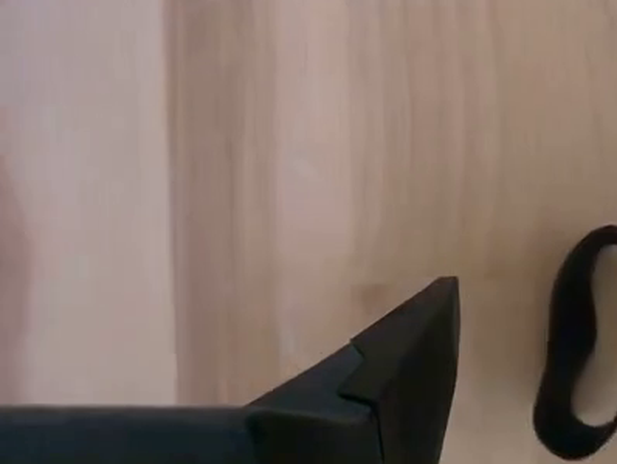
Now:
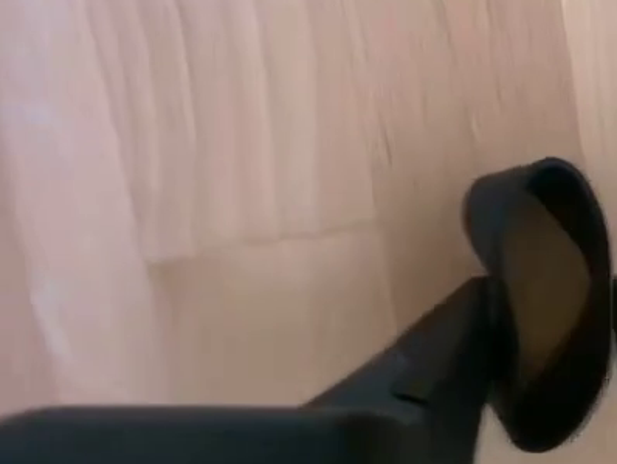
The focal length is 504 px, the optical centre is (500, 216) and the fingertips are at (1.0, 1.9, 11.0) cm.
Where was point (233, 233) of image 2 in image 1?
[420, 271]
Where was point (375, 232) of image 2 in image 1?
[523, 280]
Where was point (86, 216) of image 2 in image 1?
[319, 244]
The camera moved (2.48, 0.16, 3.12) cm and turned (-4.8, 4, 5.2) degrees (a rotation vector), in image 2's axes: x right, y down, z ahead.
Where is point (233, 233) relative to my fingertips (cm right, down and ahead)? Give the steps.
Same point in image 1: (420, 271)
Lens distortion: small
With the camera's turn undone = (420, 271) rotated by (4.8, -4, -5.2) degrees = (388, 238)
Shift in x = 388 - 233 = 155 px
Pixels from centre = 388 - 500 = -112 px
Depth = (focal length × move right - pixels from centre × move ahead) / shift = (504 × 2.48 - (-112) × 3.12) / 155 = (1249.92 - (-349.44)) / 155 = 1599.36 / 155 = 10.3 cm
Right of the camera = (x - centre x) × depth / focal length = (233 - 500) × 10.3 / 504 = -5.5 cm
Down from the camera = (y - centre y) × depth / focal length = (233 - 216) × 10.3 / 504 = 0.3 cm
From the fingertips = (right, down, depth) - fingertips = (-5.5, 0.3, 10.3) - (1.0, 1.9, 11.0) = (-6.5, -1.6, -0.7) cm
Between the fingers? no
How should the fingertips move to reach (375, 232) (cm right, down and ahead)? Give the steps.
Same point in image 1: (523, 280)
Lens distortion: small
With the camera's turn undone = (523, 280) rotated by (4.8, -4, -5.2) degrees = (492, 237)
Shift in x = 492 - 375 = 117 px
Pixels from centre = 492 - 500 = -8 px
Depth = (focal length × move right - pixels from centre × move ahead) / shift = (504 × 2.48 - (-8) × 3.12) / 117 = (1249.92 - (-24.96)) / 117 = 1274.88 / 117 = 10.9 cm
Right of the camera = (x - centre x) × depth / focal length = (375 - 500) × 10.9 / 504 = -2.7 cm
Down from the camera = (y - centre y) × depth / focal length = (232 - 216) × 10.9 / 504 = 0.3 cm
From the fingertips = (right, down, depth) - fingertips = (-2.7, 0.3, 10.9) - (1.0, 1.9, 11.0) = (-3.7, -1.6, -0.1) cm
Between the fingers? maybe
